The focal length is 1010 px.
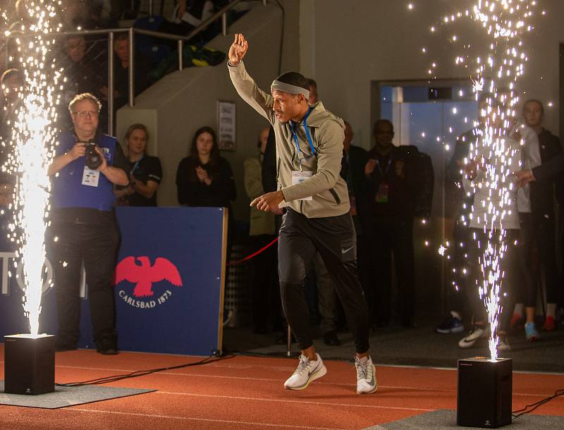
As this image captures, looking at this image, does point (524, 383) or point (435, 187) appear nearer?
point (524, 383)

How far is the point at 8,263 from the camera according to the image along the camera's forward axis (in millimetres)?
9008

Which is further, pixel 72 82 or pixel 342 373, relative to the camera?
pixel 72 82

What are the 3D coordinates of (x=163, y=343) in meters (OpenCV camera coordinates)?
(-1.00, 1.09, 8.52)

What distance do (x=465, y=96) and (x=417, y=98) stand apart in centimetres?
55

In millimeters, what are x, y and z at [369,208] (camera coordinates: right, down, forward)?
(856, -66, 9922)

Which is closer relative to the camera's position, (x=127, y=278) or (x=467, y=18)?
(x=127, y=278)

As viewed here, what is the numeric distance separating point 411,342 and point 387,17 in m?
4.13

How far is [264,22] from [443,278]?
3.60 metres

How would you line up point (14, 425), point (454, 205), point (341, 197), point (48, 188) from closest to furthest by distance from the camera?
point (14, 425) → point (341, 197) → point (48, 188) → point (454, 205)

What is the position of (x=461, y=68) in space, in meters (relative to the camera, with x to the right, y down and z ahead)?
(2.01, -1.64, 11.28)

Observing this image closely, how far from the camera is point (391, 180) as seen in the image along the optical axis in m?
10.1

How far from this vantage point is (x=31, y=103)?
30.9ft

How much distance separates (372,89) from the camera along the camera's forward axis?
11531mm

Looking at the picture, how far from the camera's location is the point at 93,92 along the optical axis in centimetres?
1080

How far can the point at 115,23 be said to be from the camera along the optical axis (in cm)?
1189

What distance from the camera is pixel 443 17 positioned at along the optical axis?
11148 millimetres

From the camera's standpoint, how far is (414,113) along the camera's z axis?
1173 cm

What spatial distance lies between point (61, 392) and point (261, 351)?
2.68 meters

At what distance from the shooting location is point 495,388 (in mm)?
5086

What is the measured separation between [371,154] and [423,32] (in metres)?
1.88

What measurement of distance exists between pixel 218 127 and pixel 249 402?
5.48 meters

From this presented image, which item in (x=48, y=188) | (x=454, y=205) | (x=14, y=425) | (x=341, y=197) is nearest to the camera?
(x=14, y=425)
